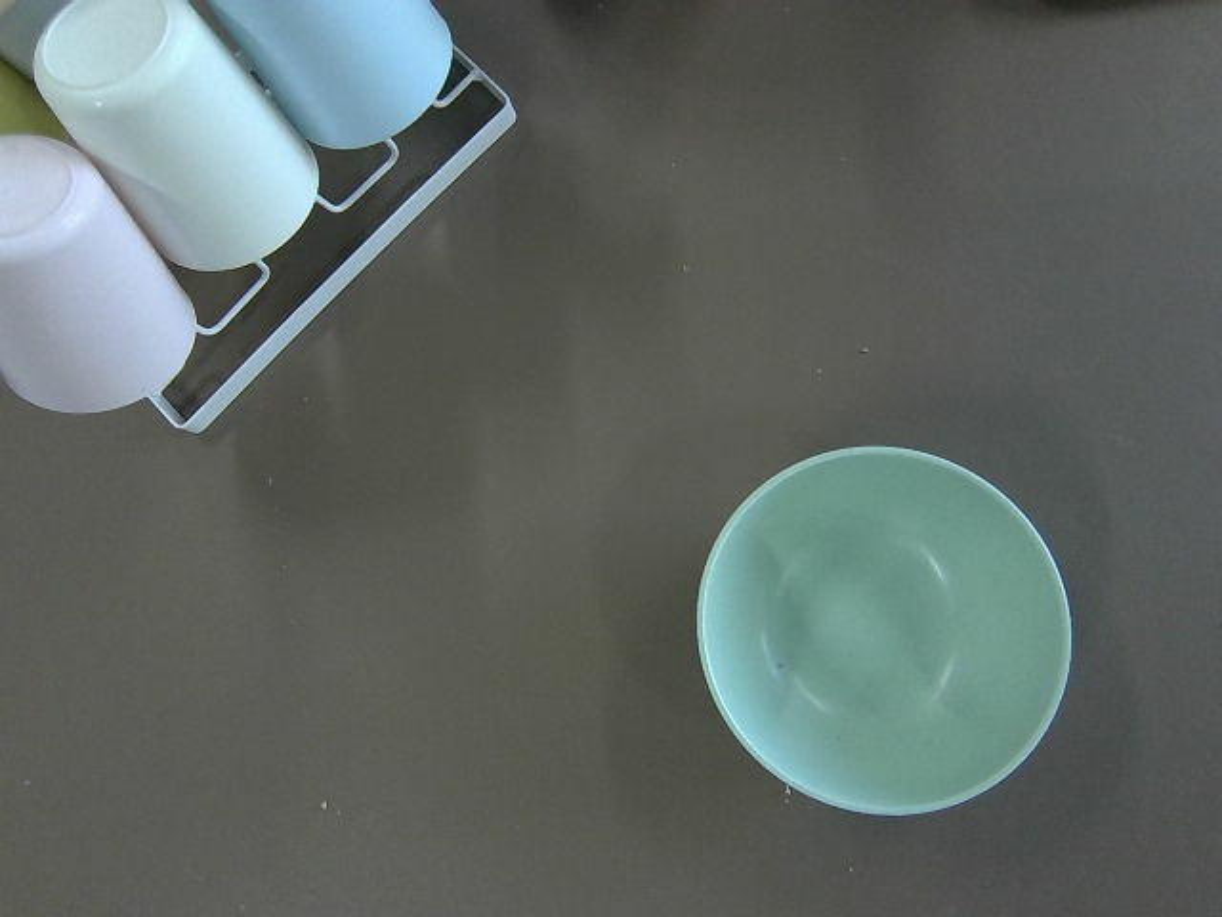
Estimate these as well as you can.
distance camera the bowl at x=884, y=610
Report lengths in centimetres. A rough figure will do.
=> Its depth is about 38 cm.
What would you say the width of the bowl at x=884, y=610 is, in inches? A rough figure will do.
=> Maybe 5 in.
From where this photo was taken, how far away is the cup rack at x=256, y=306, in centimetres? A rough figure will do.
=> Its depth is about 44 cm.
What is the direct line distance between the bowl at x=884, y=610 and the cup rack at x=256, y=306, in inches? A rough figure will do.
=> 13 in or so.
